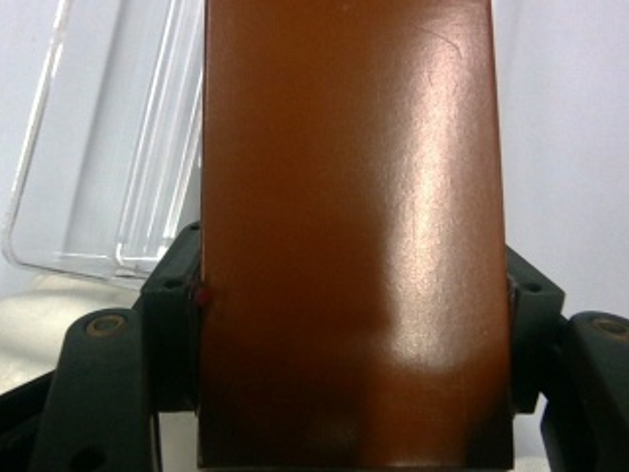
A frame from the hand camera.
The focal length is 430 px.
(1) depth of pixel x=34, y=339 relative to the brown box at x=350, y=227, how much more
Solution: Close to 7.0 centimetres.
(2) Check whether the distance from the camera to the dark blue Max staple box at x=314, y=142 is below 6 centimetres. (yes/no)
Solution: I don't see the dark blue Max staple box anywhere in the frame.
